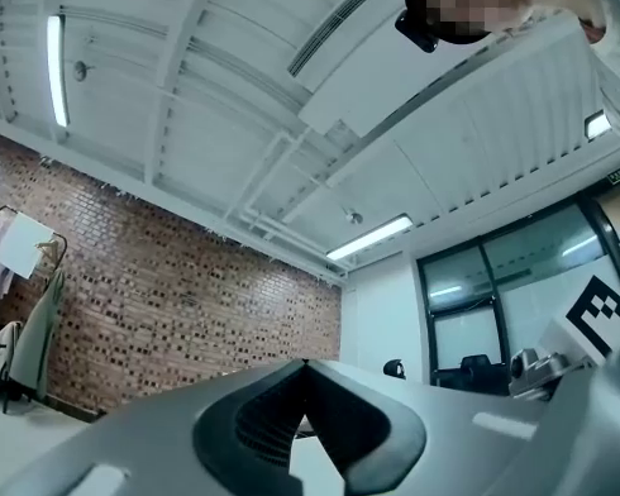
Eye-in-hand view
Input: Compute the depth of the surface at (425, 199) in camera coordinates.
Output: 218 centimetres
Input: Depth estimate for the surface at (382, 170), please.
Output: 194 centimetres
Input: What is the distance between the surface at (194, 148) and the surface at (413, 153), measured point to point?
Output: 231 centimetres
